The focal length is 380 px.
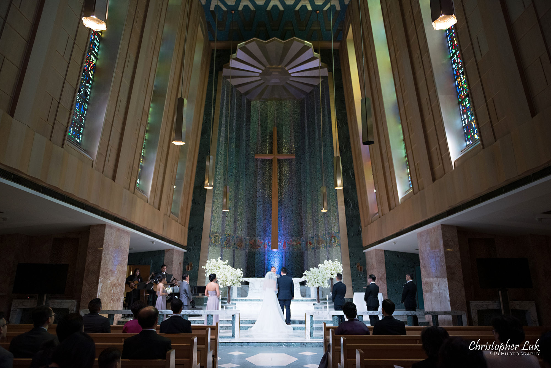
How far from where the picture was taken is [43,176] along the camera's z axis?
205 inches

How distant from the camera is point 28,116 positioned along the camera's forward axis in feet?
15.7

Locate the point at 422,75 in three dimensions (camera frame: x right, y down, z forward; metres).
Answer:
(2.82, -2.08, 7.31)

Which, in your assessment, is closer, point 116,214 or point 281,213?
point 116,214

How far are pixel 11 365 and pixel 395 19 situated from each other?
8497mm

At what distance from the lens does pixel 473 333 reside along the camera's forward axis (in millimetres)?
4402

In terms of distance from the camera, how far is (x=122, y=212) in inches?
309

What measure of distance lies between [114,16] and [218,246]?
8861mm

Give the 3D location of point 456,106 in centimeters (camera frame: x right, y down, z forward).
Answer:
(325, -139, 684)

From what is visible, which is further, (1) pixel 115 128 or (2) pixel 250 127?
(2) pixel 250 127

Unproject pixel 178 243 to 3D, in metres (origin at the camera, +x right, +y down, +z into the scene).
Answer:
(-3.19, 1.94, 12.48)

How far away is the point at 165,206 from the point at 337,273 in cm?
530

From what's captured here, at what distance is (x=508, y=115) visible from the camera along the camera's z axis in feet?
15.8

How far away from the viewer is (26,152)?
482 centimetres

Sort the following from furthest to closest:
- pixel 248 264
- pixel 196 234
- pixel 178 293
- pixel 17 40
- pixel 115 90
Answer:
pixel 248 264 > pixel 196 234 > pixel 178 293 > pixel 115 90 > pixel 17 40

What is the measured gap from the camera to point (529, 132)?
4.48 meters

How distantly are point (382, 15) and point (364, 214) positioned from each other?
246 inches

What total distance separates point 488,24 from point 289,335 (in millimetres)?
6229

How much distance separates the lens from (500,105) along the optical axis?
16.5 feet

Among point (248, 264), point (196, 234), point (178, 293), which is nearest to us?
point (178, 293)

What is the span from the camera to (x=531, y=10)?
4.34 meters

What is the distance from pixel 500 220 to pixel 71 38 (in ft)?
25.2

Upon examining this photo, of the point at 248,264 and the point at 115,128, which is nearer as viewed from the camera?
the point at 115,128
